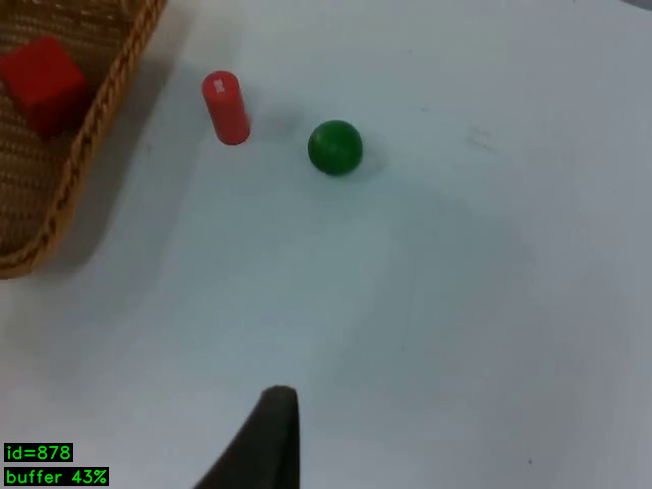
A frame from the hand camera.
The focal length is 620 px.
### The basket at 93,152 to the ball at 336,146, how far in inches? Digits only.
7.3

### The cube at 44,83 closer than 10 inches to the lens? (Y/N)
N

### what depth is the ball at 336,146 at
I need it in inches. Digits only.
19.3

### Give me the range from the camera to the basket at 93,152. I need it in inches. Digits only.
18.4

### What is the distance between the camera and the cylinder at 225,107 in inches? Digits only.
19.4

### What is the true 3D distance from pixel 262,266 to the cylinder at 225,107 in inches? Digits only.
5.1

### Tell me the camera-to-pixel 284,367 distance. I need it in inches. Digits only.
18.1

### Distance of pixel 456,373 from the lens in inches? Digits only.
17.8

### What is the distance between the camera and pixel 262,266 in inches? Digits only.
19.4

